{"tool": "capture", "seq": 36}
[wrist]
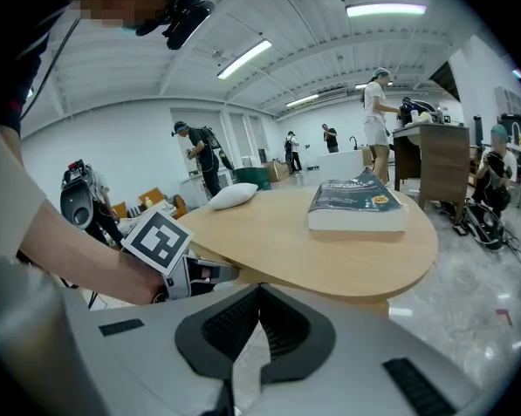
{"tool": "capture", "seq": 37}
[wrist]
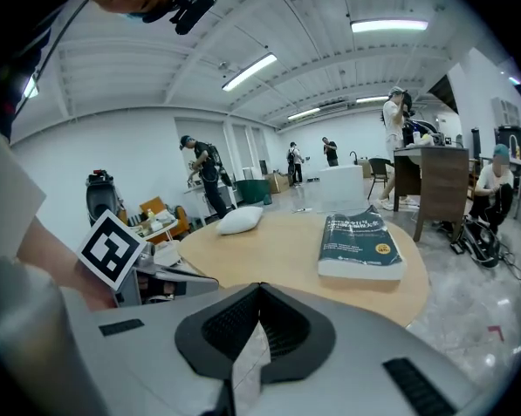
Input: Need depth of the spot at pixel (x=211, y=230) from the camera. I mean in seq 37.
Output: 71 cm.
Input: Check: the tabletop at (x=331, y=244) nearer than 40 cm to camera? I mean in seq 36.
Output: Yes.
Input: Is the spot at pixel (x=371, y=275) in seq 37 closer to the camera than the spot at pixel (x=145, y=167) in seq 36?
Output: Yes.
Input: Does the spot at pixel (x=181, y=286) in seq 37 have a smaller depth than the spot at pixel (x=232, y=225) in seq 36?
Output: Yes.
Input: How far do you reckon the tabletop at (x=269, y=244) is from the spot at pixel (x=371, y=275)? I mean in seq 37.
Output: 31 cm.
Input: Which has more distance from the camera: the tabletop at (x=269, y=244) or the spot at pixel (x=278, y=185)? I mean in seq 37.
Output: The spot at pixel (x=278, y=185).
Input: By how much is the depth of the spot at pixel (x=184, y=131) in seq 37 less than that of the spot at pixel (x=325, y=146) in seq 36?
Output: 205 cm.
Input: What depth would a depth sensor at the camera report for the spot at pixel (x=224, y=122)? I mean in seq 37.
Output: 341 cm.
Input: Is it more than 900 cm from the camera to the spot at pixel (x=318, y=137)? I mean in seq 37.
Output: No.
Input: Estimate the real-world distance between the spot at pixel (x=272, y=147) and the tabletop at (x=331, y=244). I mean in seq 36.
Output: 533 cm.
